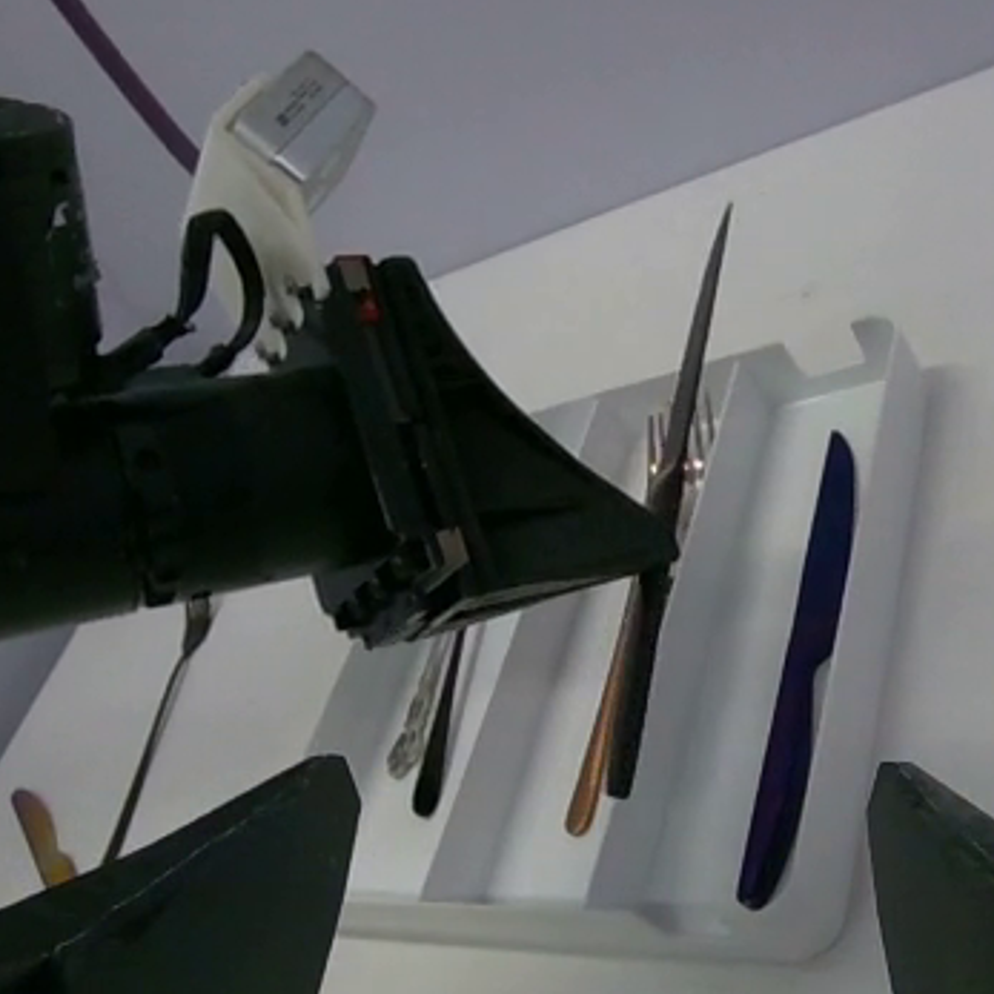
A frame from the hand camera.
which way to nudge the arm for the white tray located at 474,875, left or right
left

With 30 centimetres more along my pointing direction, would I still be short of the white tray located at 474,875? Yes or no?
no

